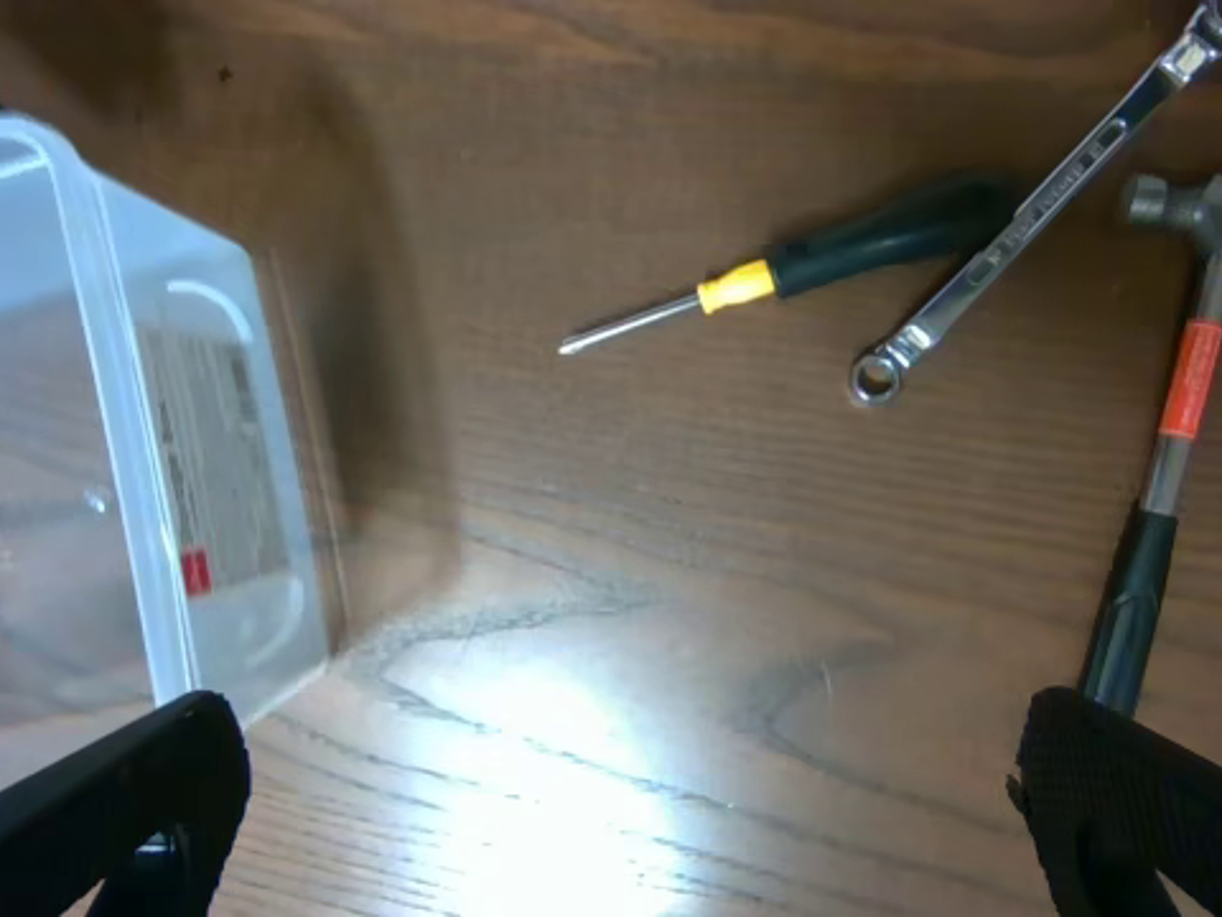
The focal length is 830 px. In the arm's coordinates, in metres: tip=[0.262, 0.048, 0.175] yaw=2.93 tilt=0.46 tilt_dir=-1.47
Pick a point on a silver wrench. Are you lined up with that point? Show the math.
Silver wrench: at (1210, 39)
Going straight down, the gripper lands at: (702, 564)
Gap right in the picture ≈ 0.152 m
Gap up in the picture ≈ 0.162 m
Picture right, in the arm's axes = (cos(yaw), sin(yaw)) = (cos(2.93), sin(2.93)) = (-0.978, 0.210)
Picture up, in the arm's axes = (-sin(yaw), cos(yaw)) = (-0.210, -0.978)
Move = gap right × picture right + gap up × picture up = 0.152 × (-0.978, 0.210) + 0.162 × (-0.210, -0.978) = (-0.183, -0.127) m
Goal = tip + move = (0.262, 0.048) + (-0.183, -0.127) = (0.079, -0.079) m
Length of the move = √((-0.183)² + (-0.127)²) = 0.223 m
Lined up (within 0.02 m)? 0.223 ≥ 0.02, so no
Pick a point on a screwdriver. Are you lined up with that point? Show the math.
Screwdriver: at (948, 215)
Going straight down, the gripper lands at: (702, 564)
Gap right in the picture ≈ 0.076 m
Gap up in the picture ≈ 0.110 m
Picture right, in the arm's axes = (cos(yaw), sin(yaw)) = (cos(2.93), sin(2.93)) = (-0.978, 0.210)
Picture up, in the arm's axes = (-sin(yaw), cos(yaw)) = (-0.210, -0.978)
Move = gap right × picture right + gap up × picture up = 0.076 × (-0.978, 0.210) + 0.110 × (-0.210, -0.978) = (-0.097, -0.092) m
Goal = tip + move = (0.262, 0.048) + (-0.097, -0.092) = (0.165, -0.044) m
Length of the move = √((-0.097)² + (-0.092)²) = 0.134 m
Lined up (within 0.02 m)? 0.134 ≥ 0.02, so no
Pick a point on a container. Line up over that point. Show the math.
Container: at (59, 546)
Going straight down, the gripper lands at: (702, 564)
Gap right in the picture ≈ -0.250 m
Gap up in the picture ≈ 0.001 m
Picture right, in the arm's axes = (cos(yaw), sin(yaw)) = (cos(2.93), sin(2.93)) = (-0.978, 0.210)
Picture up, in the arm's axes = (-sin(yaw), cos(yaw)) = (-0.210, -0.978)
Move = gap right × picture right + gap up × picture up = -0.250 × (-0.978, 0.210) + 0.001 × (-0.210, -0.978) = (0.244, -0.053) m
Goal = tip + move = (0.262, 0.048) + (0.244, -0.053) = (0.506, -0.005) m
Length of the move = √(0.244² + (-0.053)²) = 0.250 m
Already lined up (within 0.02 m)? 0.250 ≥ 0.02, so no
